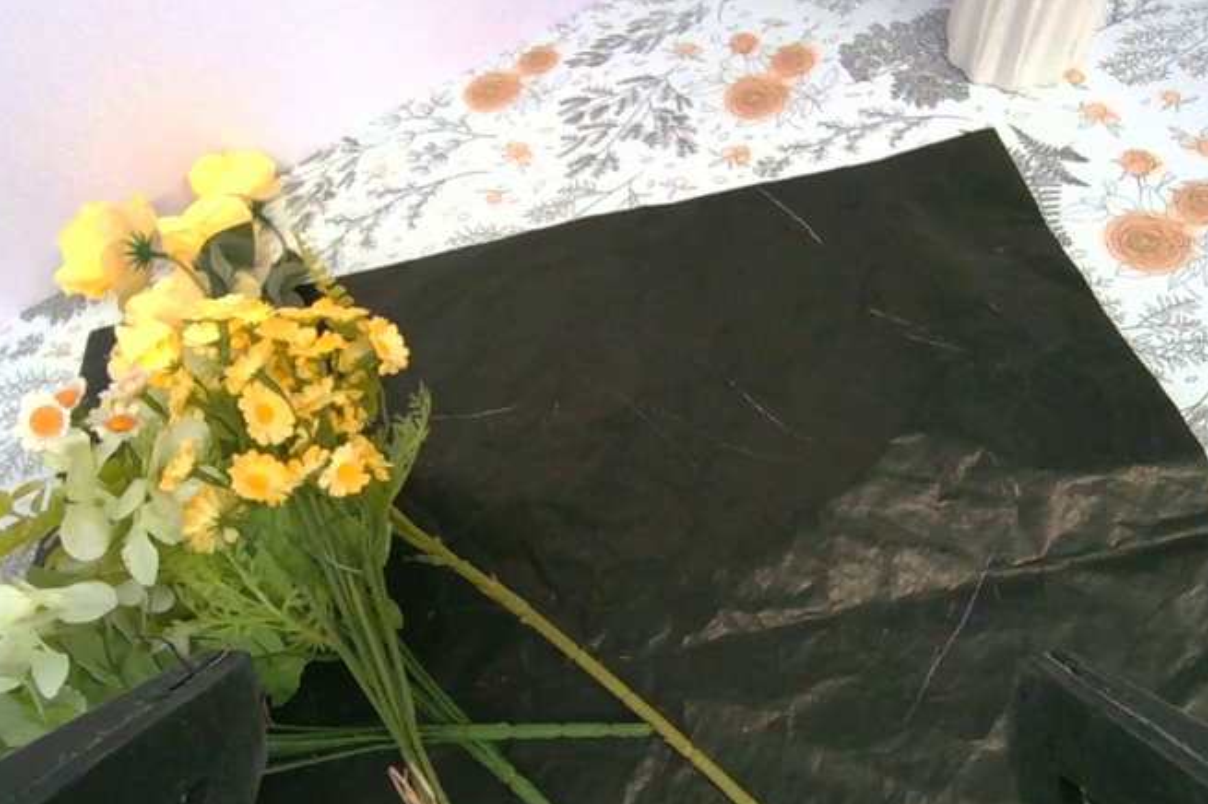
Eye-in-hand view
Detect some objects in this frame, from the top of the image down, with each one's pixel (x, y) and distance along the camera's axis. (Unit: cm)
yellow artificial flower: [249, 176], 49.2 cm
yellow artificial flower: [185, 236], 45.3 cm
yellow artificial flower: [106, 249], 42.8 cm
yellow artificial flower: [176, 295], 42.9 cm
yellow artificial flower: [384, 336], 31.3 cm
yellow artificial flower: [144, 343], 40.4 cm
yellow artificial flower: [253, 358], 29.0 cm
yellow artificial flower: [268, 415], 28.7 cm
white artificial flower: [43, 421], 28.1 cm
yellow artificial flower: [183, 463], 27.6 cm
yellow artificial flower: [347, 472], 29.3 cm
yellow artificial flower: [257, 476], 27.2 cm
yellow artificial flower: [203, 522], 27.6 cm

